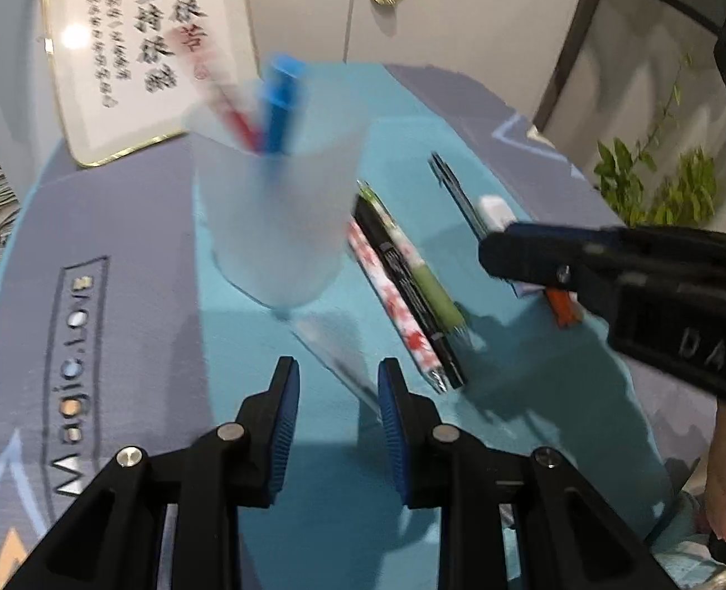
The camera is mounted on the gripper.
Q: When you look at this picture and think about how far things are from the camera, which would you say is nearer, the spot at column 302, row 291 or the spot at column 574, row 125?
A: That's the spot at column 302, row 291.
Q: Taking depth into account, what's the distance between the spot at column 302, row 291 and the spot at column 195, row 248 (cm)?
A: Close to 7.8 cm.
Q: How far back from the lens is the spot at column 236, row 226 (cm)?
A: Around 13.0 cm.
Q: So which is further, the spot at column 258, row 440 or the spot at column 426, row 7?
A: The spot at column 426, row 7 is the more distant one.
